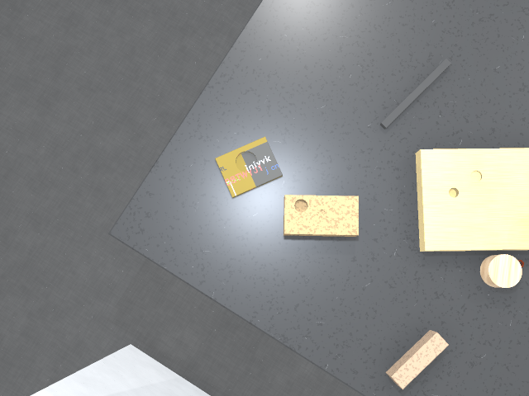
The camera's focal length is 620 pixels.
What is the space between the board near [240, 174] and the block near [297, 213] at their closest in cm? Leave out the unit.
3
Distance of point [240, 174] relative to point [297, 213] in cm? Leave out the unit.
9
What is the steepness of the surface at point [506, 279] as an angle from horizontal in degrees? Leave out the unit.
0
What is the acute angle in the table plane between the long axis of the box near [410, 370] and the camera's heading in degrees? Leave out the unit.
46
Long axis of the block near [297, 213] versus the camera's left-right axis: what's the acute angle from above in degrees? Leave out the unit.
1
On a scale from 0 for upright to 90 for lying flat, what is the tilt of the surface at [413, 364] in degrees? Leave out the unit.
90
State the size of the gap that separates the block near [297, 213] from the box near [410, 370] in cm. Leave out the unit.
15
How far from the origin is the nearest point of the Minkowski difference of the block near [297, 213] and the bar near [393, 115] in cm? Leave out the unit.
10
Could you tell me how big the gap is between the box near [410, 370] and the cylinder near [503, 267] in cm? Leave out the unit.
9
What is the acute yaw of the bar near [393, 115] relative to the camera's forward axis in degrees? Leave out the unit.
44
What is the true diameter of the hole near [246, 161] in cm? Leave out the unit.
3
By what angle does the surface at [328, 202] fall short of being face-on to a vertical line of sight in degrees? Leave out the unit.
0
